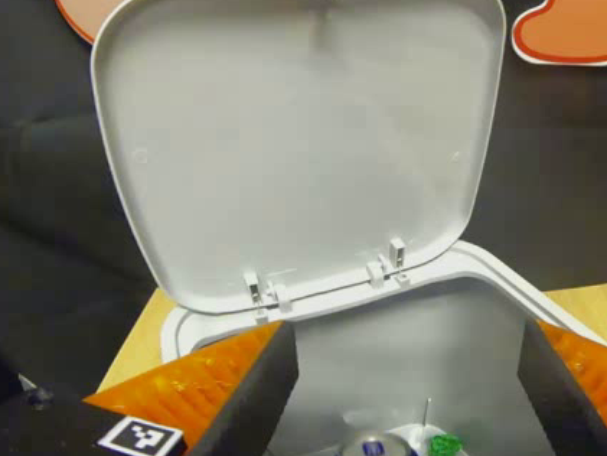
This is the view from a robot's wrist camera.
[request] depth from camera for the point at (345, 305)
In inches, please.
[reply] About 11.5 in from the camera.
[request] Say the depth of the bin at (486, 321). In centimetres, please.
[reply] 31.7 cm or so.
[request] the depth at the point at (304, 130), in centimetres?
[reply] The point at (304, 130) sits about 21.8 cm away.
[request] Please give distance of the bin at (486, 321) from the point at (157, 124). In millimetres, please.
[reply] About 265 mm, straight-line.
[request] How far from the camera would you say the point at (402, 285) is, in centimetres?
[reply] The depth is 29.9 cm.
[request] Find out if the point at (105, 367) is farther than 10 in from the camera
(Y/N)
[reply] Y
